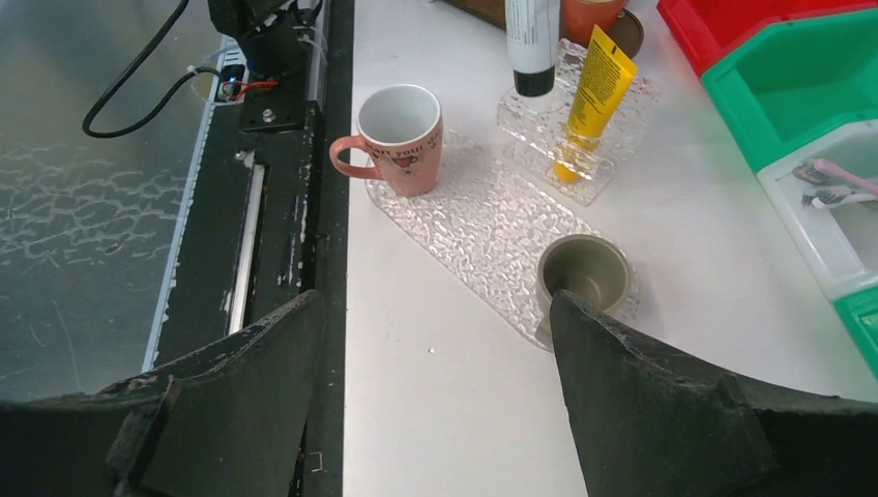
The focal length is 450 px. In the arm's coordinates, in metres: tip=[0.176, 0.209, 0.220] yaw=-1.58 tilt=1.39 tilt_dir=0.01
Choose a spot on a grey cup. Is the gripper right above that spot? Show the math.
Grey cup: at (585, 271)
Going straight down, the gripper lands at: (465, 404)
Error right in the picture ≈ 0.098 m
Error up in the picture ≈ 0.095 m
Picture right, in the arm's axes = (cos(yaw), sin(yaw)) = (cos(-1.58), sin(-1.58)) = (-0.009, -1.000)
Picture up, in the arm's axes = (-sin(yaw), cos(yaw)) = (1.000, -0.009)
Move = error right × picture right + error up × picture up = 0.098 × (-0.009, -1.000) + 0.095 × (1.000, -0.009) = (0.094, -0.099) m
Target = tip + move = (0.176, 0.209) + (0.094, -0.099) = (0.270, 0.110) m
Distance to move = √(0.094² + (-0.099)²) = 0.137 m
Lined up (within 0.02 m)? 0.137 ≥ 0.02, so no
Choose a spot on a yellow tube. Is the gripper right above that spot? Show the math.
Yellow tube: at (595, 93)
Going straight down, the gripper lands at: (465, 404)
Error right in the picture ≈ 0.104 m
Error up in the picture ≈ 0.195 m
Picture right, in the arm's axes = (cos(yaw), sin(yaw)) = (cos(-1.58), sin(-1.58)) = (-0.009, -1.000)
Picture up, in the arm's axes = (-sin(yaw), cos(yaw)) = (1.000, -0.009)
Move = error right × picture right + error up × picture up = 0.104 × (-0.009, -1.000) + 0.195 × (1.000, -0.009) = (0.194, -0.106) m
Target = tip + move = (0.176, 0.209) + (0.194, -0.106) = (0.370, 0.103) m
Distance to move = √(0.194² + (-0.106)²) = 0.221 m
Lined up (within 0.02 m)? 0.221 ≥ 0.02, so no
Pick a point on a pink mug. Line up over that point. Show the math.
Pink mug: at (399, 124)
Going straight down, the gripper lands at: (465, 404)
Error right in the picture ≈ -0.049 m
Error up in the picture ≈ 0.224 m
Picture right, in the arm's axes = (cos(yaw), sin(yaw)) = (cos(-1.58), sin(-1.58)) = (-0.009, -1.000)
Picture up, in the arm's axes = (-sin(yaw), cos(yaw)) = (1.000, -0.009)
Move = error right × picture right + error up × picture up = -0.049 × (-0.009, -1.000) + 0.224 × (1.000, -0.009) = (0.224, 0.047) m
Target = tip + move = (0.176, 0.209) + (0.224, 0.047) = (0.400, 0.256) m
Distance to move = √(0.224² + 0.047²) = 0.229 m
Lined up before the move (within 0.02 m)? 0.229 ≥ 0.02, so no
